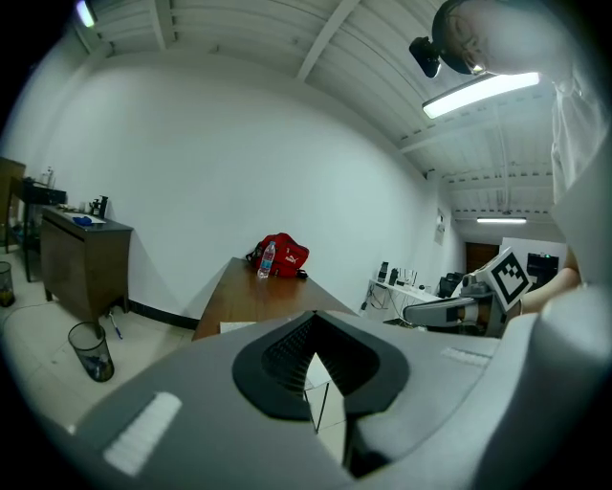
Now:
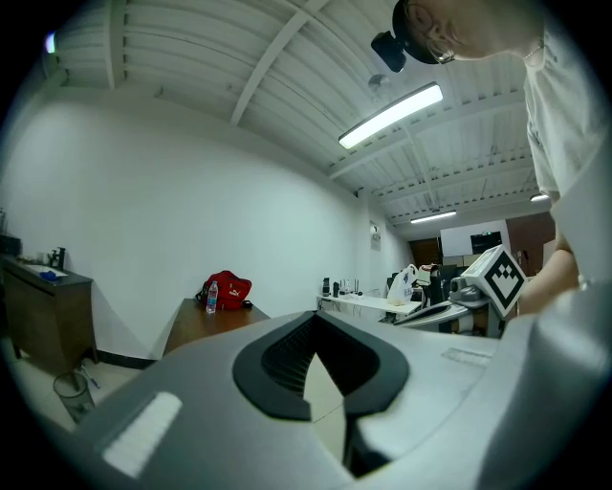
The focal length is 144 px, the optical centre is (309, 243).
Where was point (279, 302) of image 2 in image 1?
[335, 278]
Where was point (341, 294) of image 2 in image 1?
[399, 284]
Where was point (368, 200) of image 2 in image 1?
[438, 185]
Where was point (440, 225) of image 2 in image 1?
[504, 231]
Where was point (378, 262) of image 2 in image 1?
[438, 257]
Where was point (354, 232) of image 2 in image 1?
[419, 217]
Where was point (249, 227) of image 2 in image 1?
[313, 189]
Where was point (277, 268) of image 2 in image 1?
[337, 241]
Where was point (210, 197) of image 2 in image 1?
[274, 151]
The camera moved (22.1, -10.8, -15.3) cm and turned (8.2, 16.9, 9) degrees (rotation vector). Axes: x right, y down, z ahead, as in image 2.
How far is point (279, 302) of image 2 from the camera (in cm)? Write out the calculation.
Match in image 1: (335, 278)
Lens distortion: small
Corrected for the turn = (335, 278) rotated by (-8.2, -16.9, -9) degrees = (299, 299)
Parallax in x = 299 - 279 = 20 px
Pixels from centre = 299 - 309 = -10 px
Depth = (focal length * move right - pixels from centre * move ahead) / parallax = (144 * 22.1 - (-10) * (-15.3)) / 20 = (3182.4 - 153) / 20 = 3029.4 / 20 = 151.5 cm
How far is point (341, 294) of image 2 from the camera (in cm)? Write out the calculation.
Match in image 1: (399, 284)
Lens distortion: too large to triangulate
Depth ≈ 194.1 cm
